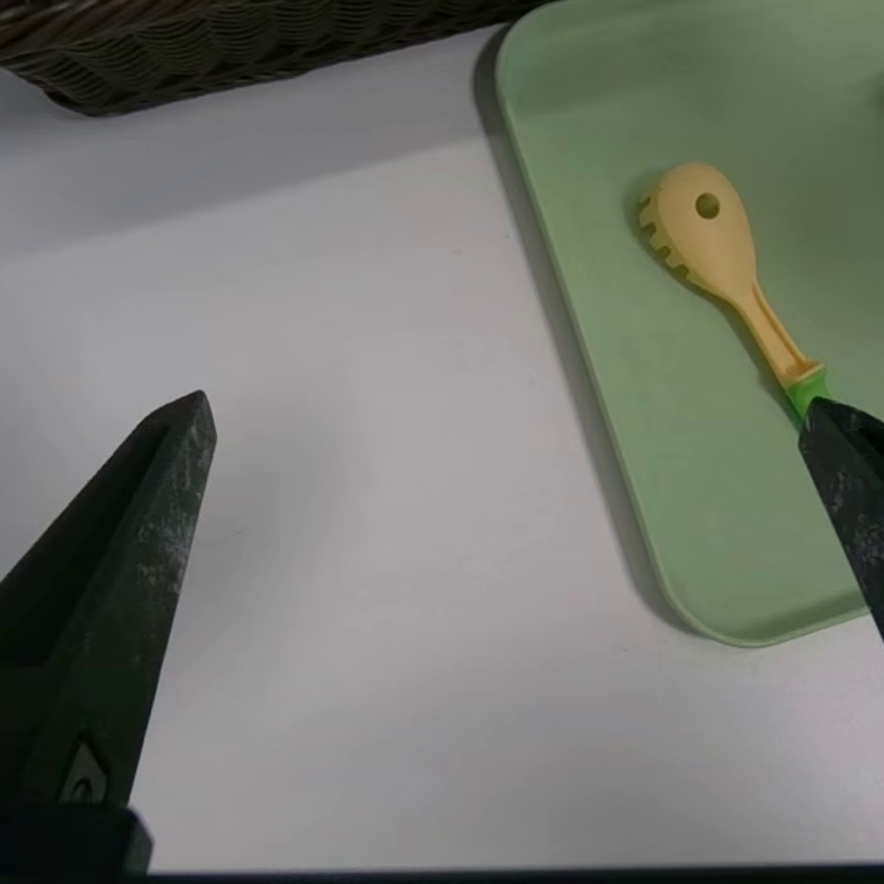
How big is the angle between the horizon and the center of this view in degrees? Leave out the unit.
79
